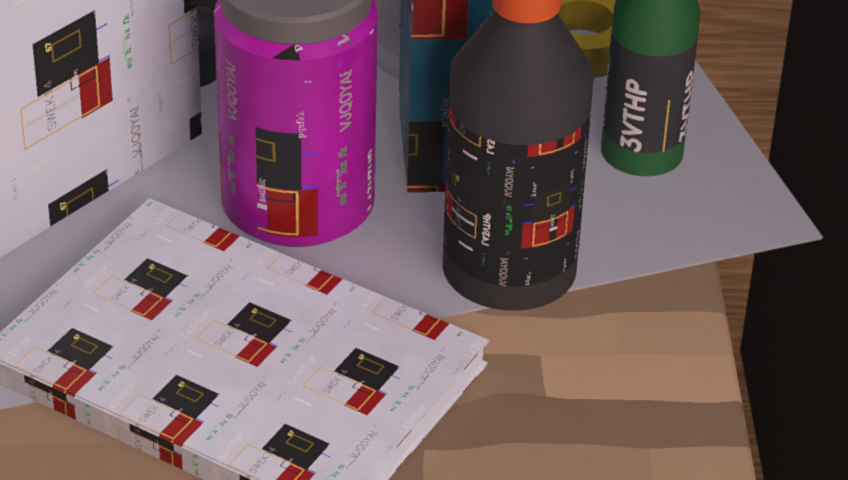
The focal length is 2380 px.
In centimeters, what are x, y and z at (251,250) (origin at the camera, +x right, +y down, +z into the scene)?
(-8.1, 0.5, 112.2)

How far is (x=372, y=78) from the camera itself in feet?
3.633

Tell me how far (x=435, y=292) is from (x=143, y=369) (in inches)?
5.90

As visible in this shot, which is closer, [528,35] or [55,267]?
[528,35]

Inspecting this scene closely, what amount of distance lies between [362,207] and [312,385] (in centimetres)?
12.5

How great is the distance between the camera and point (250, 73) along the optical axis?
1080 mm

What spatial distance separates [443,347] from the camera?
42.26 inches

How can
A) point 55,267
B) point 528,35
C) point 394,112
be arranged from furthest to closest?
point 394,112 → point 55,267 → point 528,35

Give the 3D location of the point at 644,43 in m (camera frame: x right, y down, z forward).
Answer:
(0.106, -0.094, 1.146)

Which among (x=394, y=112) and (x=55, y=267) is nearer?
(x=55, y=267)

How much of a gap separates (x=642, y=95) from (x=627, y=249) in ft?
0.252

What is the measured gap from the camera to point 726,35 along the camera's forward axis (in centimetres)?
289.3

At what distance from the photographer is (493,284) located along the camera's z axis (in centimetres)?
110.8

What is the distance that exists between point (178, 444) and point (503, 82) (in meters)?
0.211

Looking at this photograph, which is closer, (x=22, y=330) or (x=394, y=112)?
(x=22, y=330)

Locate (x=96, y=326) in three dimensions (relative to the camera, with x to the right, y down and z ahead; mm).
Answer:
(-148, 39, 1078)

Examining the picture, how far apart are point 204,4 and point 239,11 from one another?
22.5 centimetres

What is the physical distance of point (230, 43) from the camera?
1079 mm

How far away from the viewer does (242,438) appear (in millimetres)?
1026

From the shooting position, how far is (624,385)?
108.1 centimetres

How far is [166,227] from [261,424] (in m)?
0.142

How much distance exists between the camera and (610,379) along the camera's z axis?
1.084 metres

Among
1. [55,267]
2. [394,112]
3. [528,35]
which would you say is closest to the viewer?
[528,35]
